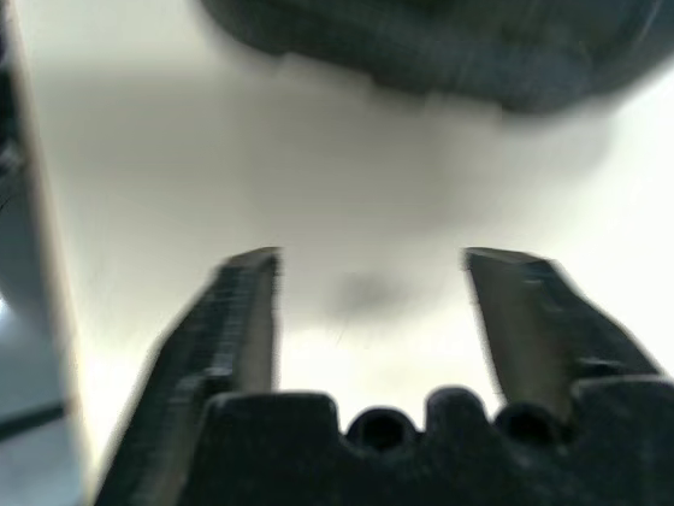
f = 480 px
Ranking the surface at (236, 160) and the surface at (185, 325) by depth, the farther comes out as the surface at (236, 160).
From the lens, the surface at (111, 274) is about 11.8 centimetres away.
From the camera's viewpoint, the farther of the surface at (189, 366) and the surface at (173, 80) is the surface at (173, 80).
